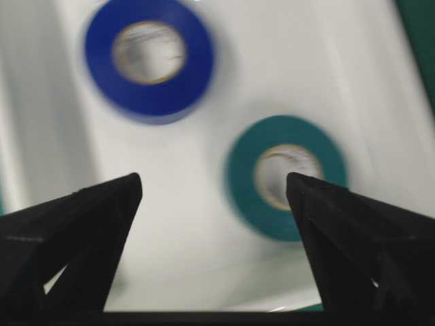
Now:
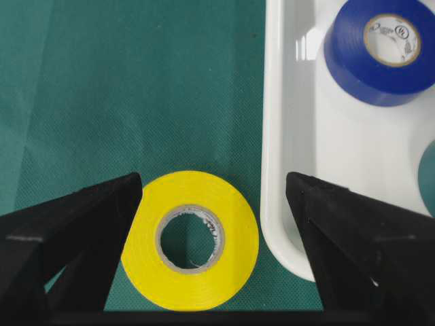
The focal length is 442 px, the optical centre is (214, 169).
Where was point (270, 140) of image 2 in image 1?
hidden
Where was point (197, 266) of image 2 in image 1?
out of view
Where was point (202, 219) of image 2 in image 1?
out of view
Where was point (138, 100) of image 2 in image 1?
out of view
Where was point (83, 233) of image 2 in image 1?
on the gripper
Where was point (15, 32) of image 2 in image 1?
out of view
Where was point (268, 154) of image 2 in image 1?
hidden
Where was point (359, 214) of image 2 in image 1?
on the gripper
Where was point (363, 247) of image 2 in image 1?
on the gripper
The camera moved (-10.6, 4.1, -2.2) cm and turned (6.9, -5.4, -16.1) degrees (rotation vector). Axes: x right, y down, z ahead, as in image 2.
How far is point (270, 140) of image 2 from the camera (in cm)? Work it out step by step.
Match in image 1: hidden, so can't triangulate
Depth ≈ 22.5 cm
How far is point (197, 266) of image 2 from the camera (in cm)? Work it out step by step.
Match in image 1: out of view, so can't triangulate
Depth ≈ 24.6 cm
